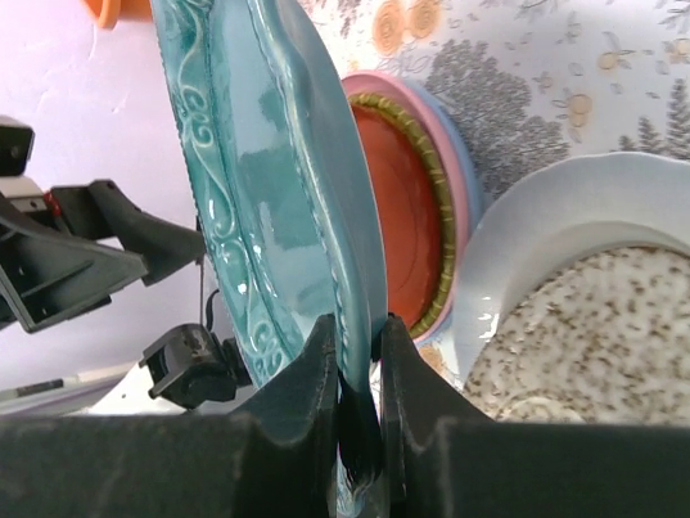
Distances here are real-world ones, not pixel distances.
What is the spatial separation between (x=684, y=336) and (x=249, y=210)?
7.57 inches

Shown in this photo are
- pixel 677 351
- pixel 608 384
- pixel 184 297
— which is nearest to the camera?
pixel 677 351

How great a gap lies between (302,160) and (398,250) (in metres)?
0.243

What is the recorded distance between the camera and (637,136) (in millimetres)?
231

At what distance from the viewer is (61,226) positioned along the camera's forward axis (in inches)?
15.76

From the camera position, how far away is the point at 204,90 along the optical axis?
0.718ft

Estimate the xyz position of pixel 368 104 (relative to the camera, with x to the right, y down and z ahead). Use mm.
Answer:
(15, -101, 329)

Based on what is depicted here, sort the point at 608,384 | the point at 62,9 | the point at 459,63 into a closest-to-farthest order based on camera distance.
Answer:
the point at 608,384 < the point at 459,63 < the point at 62,9

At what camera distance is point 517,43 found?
28.2 centimetres

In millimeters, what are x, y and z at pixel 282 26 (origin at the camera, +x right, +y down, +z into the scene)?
(-13, -48, 105)

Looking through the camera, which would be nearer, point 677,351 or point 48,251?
point 677,351

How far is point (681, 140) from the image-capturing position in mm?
215

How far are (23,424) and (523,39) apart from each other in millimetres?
303

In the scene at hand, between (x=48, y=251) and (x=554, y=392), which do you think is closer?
(x=554, y=392)

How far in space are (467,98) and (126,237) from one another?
0.967 feet

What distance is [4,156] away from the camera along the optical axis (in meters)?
0.380

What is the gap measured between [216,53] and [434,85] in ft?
0.616

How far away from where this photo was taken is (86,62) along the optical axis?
0.650 metres

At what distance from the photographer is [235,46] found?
181 mm

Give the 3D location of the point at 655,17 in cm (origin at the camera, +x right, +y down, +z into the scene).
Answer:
(13.9, -10.8, 21.8)

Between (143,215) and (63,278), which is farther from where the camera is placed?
(143,215)

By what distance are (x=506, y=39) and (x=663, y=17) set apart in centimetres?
8.9

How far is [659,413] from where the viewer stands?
0.202 m
